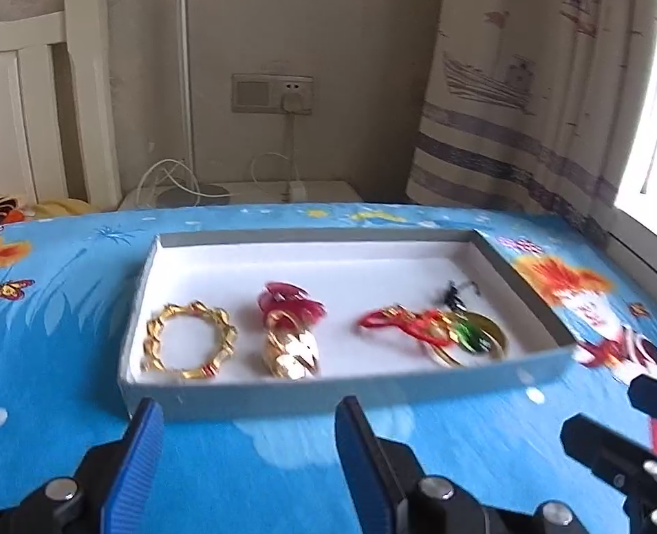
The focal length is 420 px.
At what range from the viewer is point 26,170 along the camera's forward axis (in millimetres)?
768

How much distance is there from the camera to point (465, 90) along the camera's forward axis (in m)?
0.670

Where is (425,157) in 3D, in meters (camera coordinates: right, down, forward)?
(0.184, -0.203, 0.760)

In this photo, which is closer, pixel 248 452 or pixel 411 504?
pixel 411 504

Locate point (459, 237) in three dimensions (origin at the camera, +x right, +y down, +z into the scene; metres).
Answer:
(0.127, -0.030, 0.398)

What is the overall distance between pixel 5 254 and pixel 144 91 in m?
0.613

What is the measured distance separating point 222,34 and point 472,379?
84.4 centimetres

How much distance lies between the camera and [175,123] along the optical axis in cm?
86.0

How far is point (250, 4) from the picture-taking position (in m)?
0.773

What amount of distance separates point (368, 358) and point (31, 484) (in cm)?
21.7

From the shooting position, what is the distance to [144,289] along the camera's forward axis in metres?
0.270

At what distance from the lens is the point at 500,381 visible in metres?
0.252

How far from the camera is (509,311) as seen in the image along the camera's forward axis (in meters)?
0.334

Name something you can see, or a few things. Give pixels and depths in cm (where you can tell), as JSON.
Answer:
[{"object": "gold bracelet", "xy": [189, 339]}, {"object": "red flower", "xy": [296, 306], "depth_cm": 28.1}]

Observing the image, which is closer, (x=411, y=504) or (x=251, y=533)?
(x=411, y=504)

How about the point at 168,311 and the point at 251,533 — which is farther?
the point at 168,311

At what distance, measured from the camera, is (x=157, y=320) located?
0.268m

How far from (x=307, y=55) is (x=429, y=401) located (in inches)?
32.63
